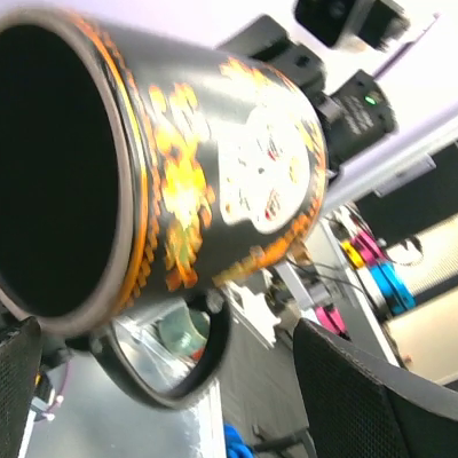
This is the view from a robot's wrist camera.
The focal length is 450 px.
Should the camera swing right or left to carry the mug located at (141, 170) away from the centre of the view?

Right.

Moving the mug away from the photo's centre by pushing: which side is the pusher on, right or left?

Right.

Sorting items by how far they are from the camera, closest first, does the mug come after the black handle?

No.

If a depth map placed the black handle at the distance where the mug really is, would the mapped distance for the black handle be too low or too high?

Too low.

